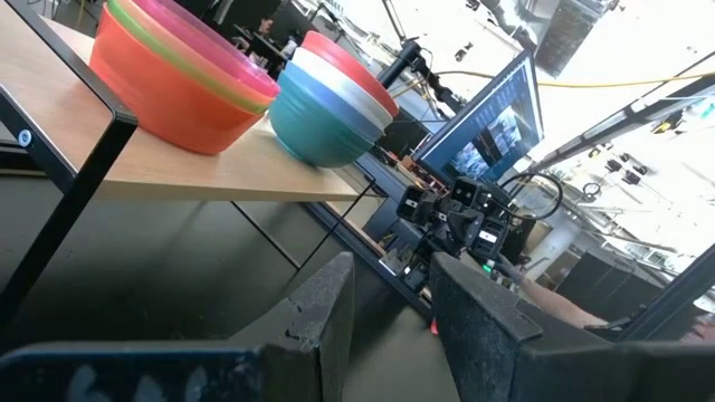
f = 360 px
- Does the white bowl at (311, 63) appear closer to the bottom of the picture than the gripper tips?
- No
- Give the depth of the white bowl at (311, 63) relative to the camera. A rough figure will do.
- About 39 centimeters
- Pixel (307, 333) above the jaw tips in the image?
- No
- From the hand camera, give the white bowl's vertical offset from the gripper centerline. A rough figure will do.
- 7 centimeters up
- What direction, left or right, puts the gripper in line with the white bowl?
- Left
